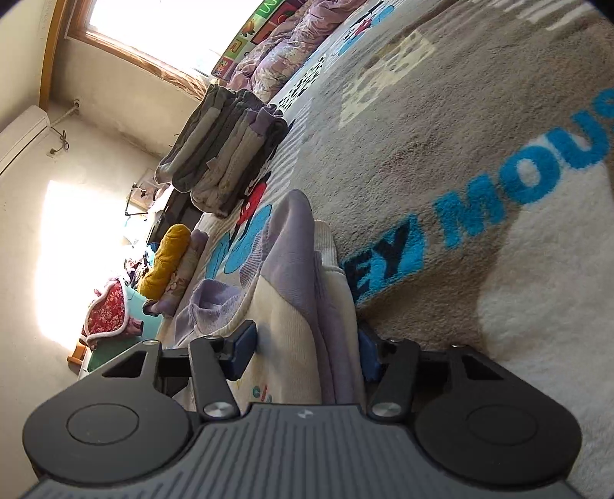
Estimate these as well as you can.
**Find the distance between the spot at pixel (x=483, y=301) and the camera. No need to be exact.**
Around 9 cm.

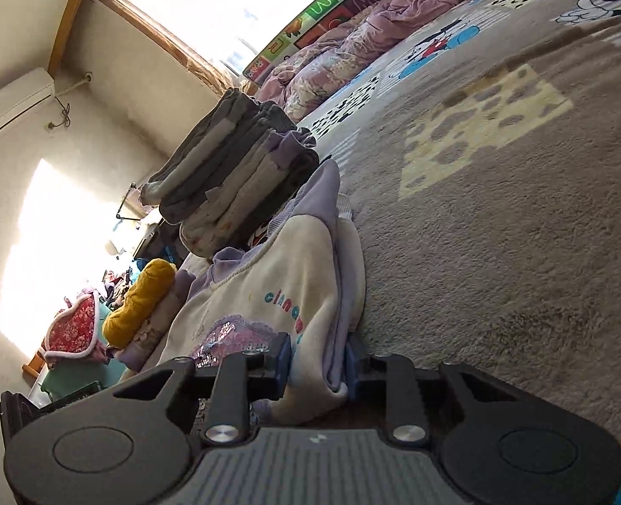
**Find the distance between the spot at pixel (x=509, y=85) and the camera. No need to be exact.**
Around 20 cm.

